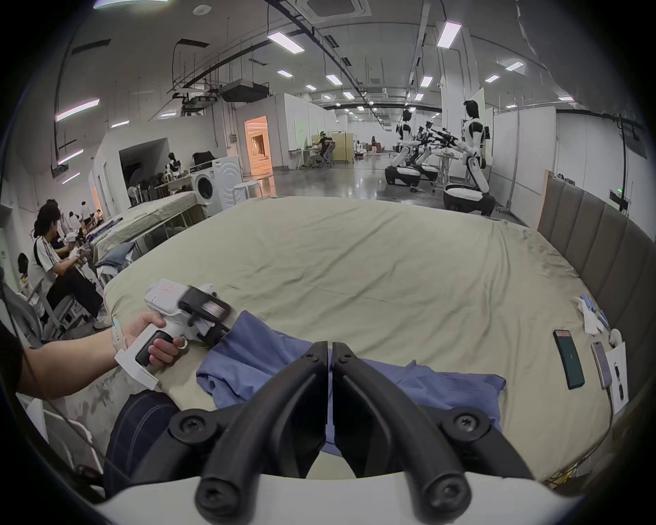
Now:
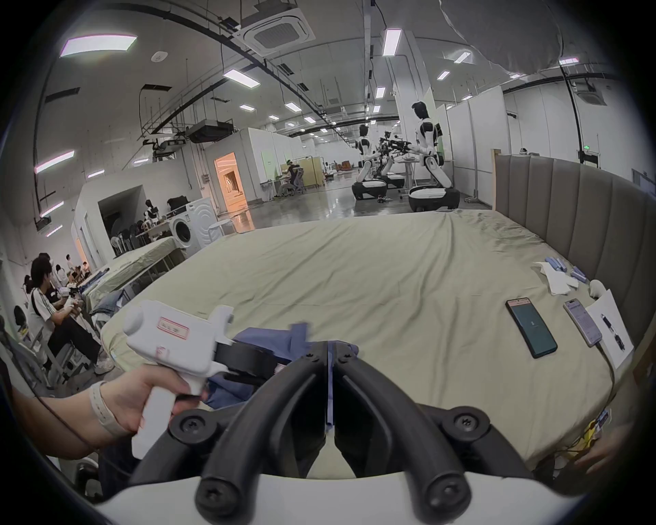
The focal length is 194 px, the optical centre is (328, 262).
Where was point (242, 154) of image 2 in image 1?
[274, 119]
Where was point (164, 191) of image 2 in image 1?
[189, 146]
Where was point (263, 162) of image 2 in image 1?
[295, 130]
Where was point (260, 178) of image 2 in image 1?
[289, 145]
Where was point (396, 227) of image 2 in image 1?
[449, 225]
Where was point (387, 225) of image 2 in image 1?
[439, 221]
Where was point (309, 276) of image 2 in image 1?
[368, 262]
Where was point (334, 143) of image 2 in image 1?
[368, 123]
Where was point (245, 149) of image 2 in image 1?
[278, 114]
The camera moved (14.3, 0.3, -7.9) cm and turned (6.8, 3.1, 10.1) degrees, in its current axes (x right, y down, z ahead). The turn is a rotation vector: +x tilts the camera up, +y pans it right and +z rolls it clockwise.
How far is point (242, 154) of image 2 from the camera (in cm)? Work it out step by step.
Match in image 1: (274, 119)
Lens distortion: too large to triangulate
Estimated depth ≈ 639.2 cm
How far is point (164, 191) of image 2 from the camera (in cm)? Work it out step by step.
Match in image 1: (189, 146)
Lens distortion: too large to triangulate
Estimated depth ≈ 517.3 cm
